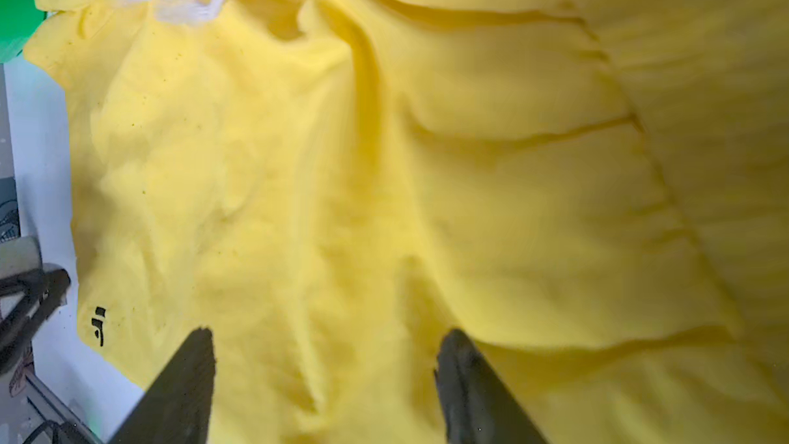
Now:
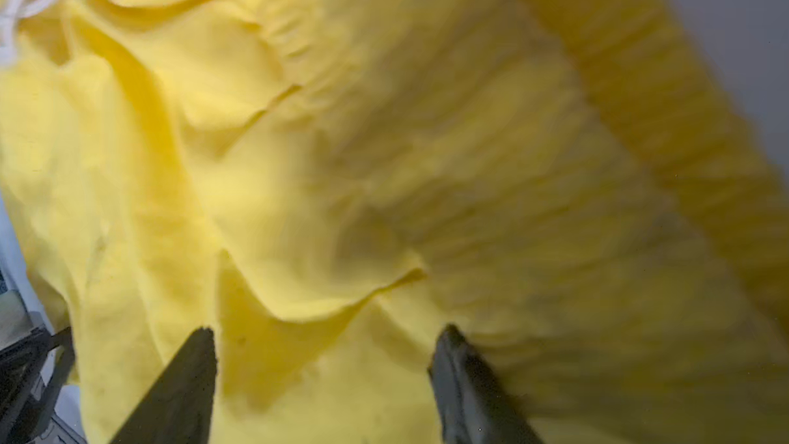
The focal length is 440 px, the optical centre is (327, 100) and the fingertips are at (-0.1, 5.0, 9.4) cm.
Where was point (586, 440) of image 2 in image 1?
out of view
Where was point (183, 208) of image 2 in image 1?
[369, 204]
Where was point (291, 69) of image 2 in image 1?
[638, 104]
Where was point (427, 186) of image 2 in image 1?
out of view
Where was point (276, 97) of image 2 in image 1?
[587, 126]
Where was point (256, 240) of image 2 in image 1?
[494, 254]
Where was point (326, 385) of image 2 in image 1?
[553, 418]
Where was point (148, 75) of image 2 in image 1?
[378, 69]
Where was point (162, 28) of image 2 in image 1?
[451, 33]
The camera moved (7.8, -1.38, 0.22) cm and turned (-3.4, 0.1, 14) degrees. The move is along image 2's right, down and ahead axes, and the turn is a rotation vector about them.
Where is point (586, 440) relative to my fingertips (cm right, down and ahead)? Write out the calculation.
In image 1: out of view, so can't triangulate
Depth ≈ 7.6 cm
Right of the camera ≈ 4.5 cm
Down from the camera ≈ 5.5 cm
Offset = (right, down, depth) - fingertips = (4.5, 5.5, 7.6) - (-0.1, 5.0, 9.4) = (4.6, 0.5, -1.8) cm
Between the fingers? maybe
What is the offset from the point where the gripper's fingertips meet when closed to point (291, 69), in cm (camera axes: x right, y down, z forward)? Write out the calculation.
In image 1: (638, 104)
Lens distortion: small
With the camera's turn undone = (638, 104) rotated by (3.4, -0.1, -14) degrees = (627, 2)
Shift in x = 627 - 291 = 336 px
Pixels from centre = 627 - 327 = 300 px
Depth = (focal length · move right - pixels from centre · move ahead) / shift = (440 · 7.8 - 300 · 0.22) / 336 = (3432 - 66) / 336 = 3366 / 336 = 10.0 cm
Right of the camera = (x - centre x) · depth / focal length = (291 - 327) · 10.0 / 440 = -0.8 cm
Down from the camera = (y - centre y) · depth / focal length = (69 - 100) · 10.0 / 440 = -0.7 cm
Offset = (right, down, depth) - fingertips = (-0.8, -0.7, 10.0) - (-0.1, 5.0, 9.4) = (-0.7, -5.7, 0.6) cm
Between the fingers? no
